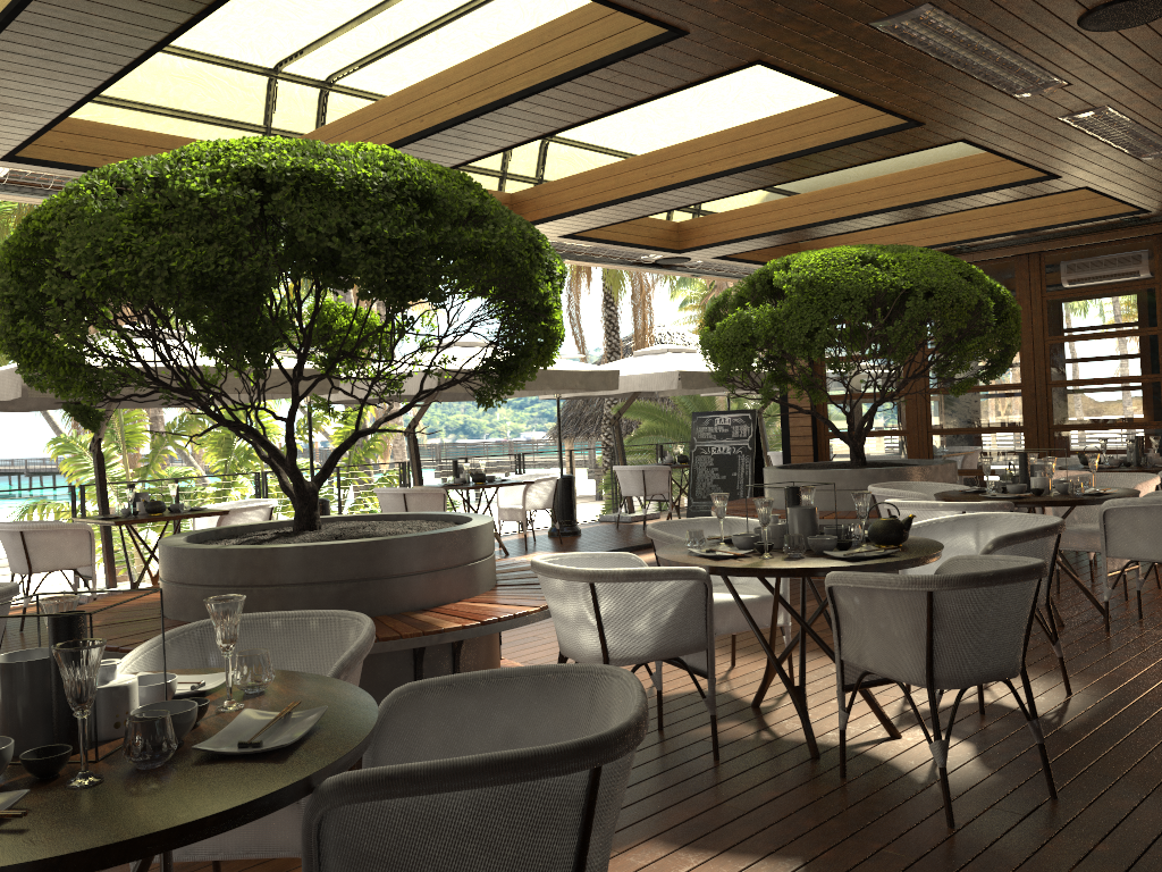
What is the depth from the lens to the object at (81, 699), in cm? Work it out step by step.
Edge pixels: (79, 639), (79, 788)
Physical size across the line of sight ≈ 24.5 cm
Apparent size = 788 - 639 = 149 px
Focal length ≈ 1010 px
Distance from the camera = focal length * physical size / apparent size = 1010 * 24.5 / 149 = 166.1 cm
